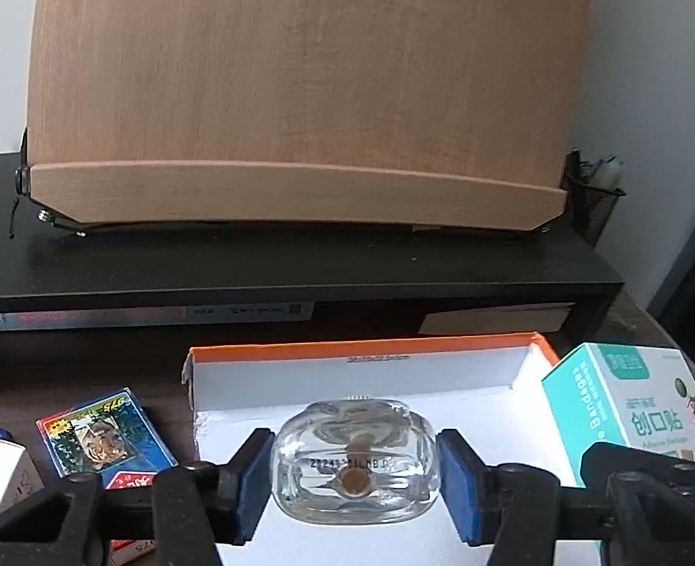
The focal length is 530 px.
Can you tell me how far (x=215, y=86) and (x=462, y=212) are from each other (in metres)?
0.187

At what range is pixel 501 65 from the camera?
13.64 inches

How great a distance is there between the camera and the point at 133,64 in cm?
27.0

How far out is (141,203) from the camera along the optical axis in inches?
11.41

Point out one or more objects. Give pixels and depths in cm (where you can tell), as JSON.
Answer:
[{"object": "bandage box", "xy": [630, 405], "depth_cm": 16.7}, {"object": "orange-edged box", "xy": [360, 358], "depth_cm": 30.7}, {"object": "wooden book stand", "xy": [310, 50], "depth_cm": 30.2}, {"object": "clear glass bottle", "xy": [354, 469]}, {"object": "red card pack", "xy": [132, 481]}, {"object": "black monitor riser", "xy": [261, 284], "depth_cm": 28.6}]

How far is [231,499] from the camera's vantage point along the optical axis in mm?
99

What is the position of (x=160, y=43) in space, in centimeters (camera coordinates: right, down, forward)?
(-10.8, -14.0, 27.1)

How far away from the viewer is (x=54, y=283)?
0.817 ft

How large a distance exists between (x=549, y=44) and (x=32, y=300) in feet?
1.261

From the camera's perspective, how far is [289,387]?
30.2cm

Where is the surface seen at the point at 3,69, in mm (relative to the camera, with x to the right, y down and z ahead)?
(-280, -179, 339)

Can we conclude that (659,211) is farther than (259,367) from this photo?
Yes

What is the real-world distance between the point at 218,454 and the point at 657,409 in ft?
0.721

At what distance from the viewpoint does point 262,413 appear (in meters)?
0.301

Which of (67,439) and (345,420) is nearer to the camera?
(345,420)

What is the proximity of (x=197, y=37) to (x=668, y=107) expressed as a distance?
59.7 cm

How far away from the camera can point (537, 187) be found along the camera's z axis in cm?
38.7

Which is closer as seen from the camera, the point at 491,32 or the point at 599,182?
the point at 491,32
